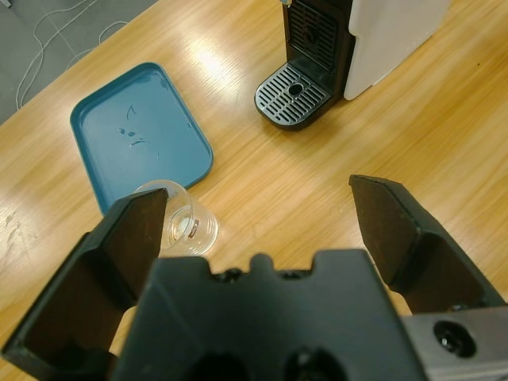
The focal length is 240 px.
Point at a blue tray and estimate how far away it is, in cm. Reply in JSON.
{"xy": [138, 136], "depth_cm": 35.2}
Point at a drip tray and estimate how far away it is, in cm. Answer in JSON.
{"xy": [288, 97], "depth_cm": 30.3}
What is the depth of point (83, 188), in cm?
34.3
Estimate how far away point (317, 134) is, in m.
0.309
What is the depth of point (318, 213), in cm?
27.9
